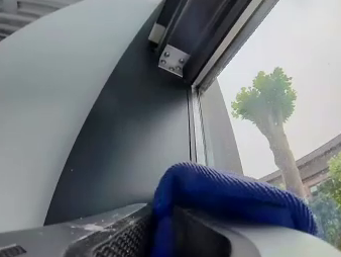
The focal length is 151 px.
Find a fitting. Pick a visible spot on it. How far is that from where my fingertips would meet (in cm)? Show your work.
Where the fingertips would meet: at (157, 200), depth ≈ 10.7 cm
Fitting: at (171, 61), depth ≈ 23.9 cm
Ahead = object depth - fingertip depth = 23.9 - 10.7 = 13.2 cm
Right of the fingertips ≈ 1.4 cm
Down from the fingertips ≈ -16.4 cm
Total distance = √(ahead² + right² + down²) = √(13.2² + 1.4² + (-16.4)²) = 21.1 cm
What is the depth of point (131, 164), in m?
0.13
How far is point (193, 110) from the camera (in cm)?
20.8
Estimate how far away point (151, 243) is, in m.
0.10
